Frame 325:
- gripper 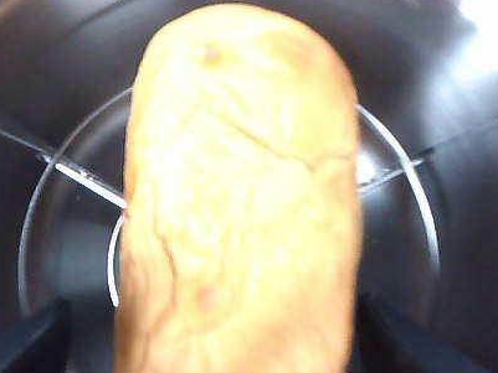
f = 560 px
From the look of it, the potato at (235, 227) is 100mm from the camera.
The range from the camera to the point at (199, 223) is 99mm.
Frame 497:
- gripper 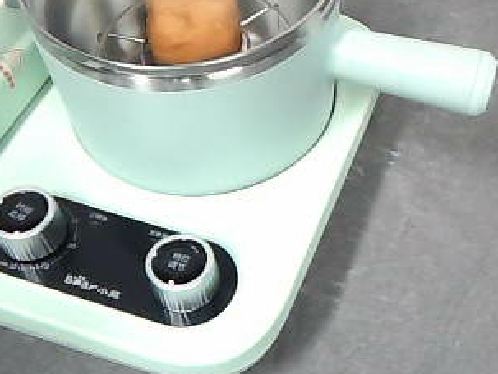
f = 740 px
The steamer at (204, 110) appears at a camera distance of 348mm.
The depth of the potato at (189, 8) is 370mm.
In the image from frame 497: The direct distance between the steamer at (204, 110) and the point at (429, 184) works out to 180mm.
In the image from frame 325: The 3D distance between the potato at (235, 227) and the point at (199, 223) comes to 6mm.
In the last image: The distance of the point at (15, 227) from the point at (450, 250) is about 241mm.
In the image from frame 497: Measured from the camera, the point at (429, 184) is 463mm away.
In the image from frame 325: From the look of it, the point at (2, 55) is 122mm from the camera.
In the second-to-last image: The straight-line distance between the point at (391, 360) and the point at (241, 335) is 28mm.
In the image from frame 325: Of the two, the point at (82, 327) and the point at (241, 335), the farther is the point at (82, 327).
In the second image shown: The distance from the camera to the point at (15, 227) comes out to 370mm.
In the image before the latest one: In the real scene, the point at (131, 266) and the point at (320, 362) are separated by 38mm, point to point.
